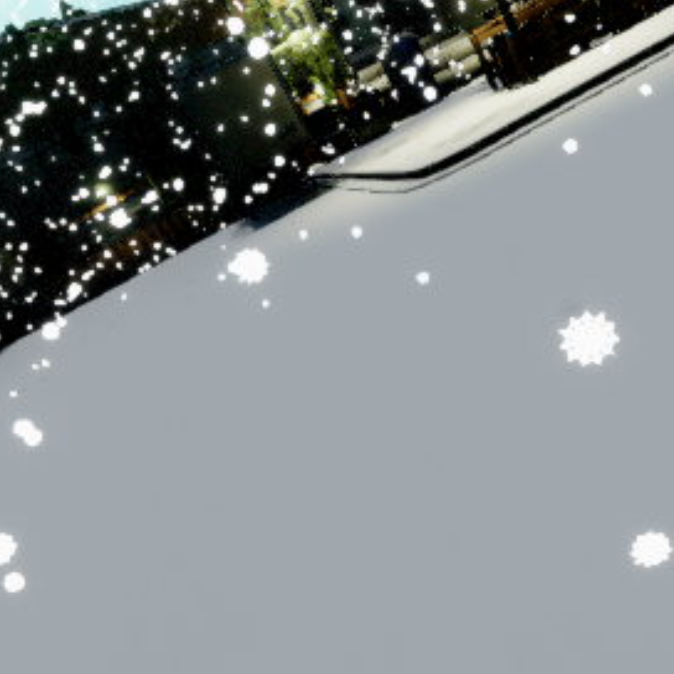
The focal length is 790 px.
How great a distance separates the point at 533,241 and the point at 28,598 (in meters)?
5.41

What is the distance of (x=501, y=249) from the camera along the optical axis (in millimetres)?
8138

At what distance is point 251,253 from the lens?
14.2 feet

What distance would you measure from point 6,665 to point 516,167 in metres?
9.56

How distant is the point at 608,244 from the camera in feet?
21.6

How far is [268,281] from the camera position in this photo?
45.3 ft

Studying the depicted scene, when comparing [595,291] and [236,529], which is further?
[595,291]

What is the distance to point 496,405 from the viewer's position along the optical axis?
4839 millimetres

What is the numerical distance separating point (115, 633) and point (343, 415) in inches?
87.7

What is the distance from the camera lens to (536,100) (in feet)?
52.5

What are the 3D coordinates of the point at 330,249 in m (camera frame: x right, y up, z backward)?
(-0.02, 1.45, -13.63)

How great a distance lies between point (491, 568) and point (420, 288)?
5203 millimetres

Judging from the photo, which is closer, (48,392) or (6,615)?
(6,615)

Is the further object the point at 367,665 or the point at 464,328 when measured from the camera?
the point at 464,328

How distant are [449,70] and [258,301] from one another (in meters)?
25.4

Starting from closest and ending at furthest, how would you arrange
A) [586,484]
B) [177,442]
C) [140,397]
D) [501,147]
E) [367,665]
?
1. [367,665]
2. [586,484]
3. [177,442]
4. [140,397]
5. [501,147]

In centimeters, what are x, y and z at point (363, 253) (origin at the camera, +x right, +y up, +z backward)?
(45, 119, -1178)

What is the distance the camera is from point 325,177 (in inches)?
1044

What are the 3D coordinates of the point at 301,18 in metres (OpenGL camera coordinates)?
(-1.33, 14.02, -36.78)

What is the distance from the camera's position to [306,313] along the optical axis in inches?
397

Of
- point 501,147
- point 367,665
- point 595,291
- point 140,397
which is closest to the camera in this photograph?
point 367,665

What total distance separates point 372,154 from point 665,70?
11.2m

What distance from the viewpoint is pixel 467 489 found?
4.10 m
